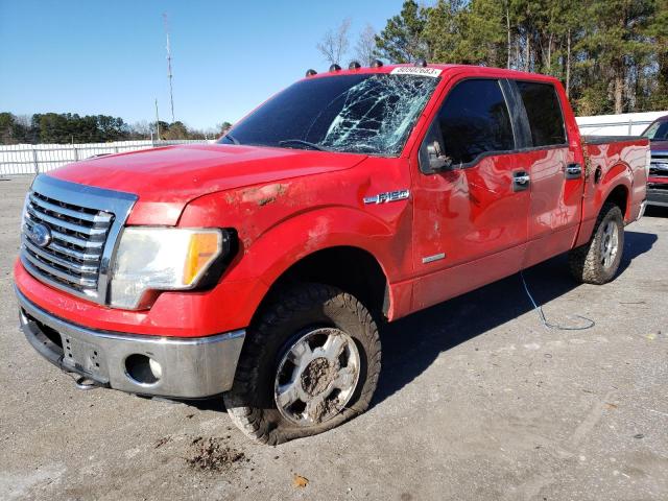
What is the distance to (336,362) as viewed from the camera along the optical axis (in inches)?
112

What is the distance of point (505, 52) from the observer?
133ft

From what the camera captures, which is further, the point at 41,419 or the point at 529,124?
the point at 529,124

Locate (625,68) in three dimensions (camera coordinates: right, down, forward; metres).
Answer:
(19.54, -12.20, 36.00)

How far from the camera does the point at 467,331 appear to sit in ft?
14.5

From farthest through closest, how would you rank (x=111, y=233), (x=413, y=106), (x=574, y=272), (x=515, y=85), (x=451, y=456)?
(x=574, y=272) > (x=515, y=85) > (x=413, y=106) > (x=451, y=456) > (x=111, y=233)

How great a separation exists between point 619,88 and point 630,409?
125ft

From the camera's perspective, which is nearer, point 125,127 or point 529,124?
point 529,124

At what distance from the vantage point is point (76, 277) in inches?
95.6

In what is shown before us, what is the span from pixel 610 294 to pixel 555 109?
6.60ft

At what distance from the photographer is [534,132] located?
13.8ft

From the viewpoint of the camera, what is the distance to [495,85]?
393cm

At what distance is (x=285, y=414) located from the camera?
272 centimetres

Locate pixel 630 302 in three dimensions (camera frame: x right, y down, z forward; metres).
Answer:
(2.84, 0.49, 5.13)

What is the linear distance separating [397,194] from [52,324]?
1838mm

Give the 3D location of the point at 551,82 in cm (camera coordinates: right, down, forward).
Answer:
(190, -146, 470)

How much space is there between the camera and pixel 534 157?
4070 millimetres

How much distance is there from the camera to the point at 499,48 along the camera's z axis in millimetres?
40469

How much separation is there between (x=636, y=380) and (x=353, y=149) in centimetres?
238

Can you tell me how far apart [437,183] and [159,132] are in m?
51.8

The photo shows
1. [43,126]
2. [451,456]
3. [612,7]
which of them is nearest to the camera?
[451,456]

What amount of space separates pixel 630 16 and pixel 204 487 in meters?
39.4

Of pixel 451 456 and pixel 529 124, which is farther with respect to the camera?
pixel 529 124
